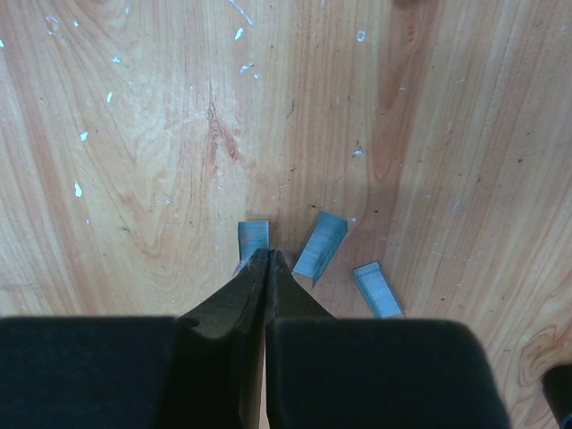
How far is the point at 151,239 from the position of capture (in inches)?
6.30

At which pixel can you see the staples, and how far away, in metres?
(253,238), 0.150 metres

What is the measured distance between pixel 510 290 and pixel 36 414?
0.18m

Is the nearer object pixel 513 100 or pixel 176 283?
pixel 513 100

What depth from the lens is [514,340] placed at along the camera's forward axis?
0.17m

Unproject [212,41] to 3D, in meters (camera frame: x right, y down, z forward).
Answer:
(-0.024, -0.058, 0.117)

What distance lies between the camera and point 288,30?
0.11 metres

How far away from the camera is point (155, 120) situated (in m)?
0.13

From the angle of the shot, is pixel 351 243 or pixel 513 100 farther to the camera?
pixel 351 243

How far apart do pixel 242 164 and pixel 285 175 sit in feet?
0.06

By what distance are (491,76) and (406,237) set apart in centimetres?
6.7

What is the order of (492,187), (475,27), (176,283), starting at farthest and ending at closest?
(176,283), (492,187), (475,27)

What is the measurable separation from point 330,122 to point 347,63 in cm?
2.1

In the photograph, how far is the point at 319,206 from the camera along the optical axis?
14.5cm

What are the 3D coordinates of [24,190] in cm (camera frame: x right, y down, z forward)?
(-11.5, -0.9, 15.3)

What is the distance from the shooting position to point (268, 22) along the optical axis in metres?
0.11

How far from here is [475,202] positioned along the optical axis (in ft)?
0.45

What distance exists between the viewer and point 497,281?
15.5 cm
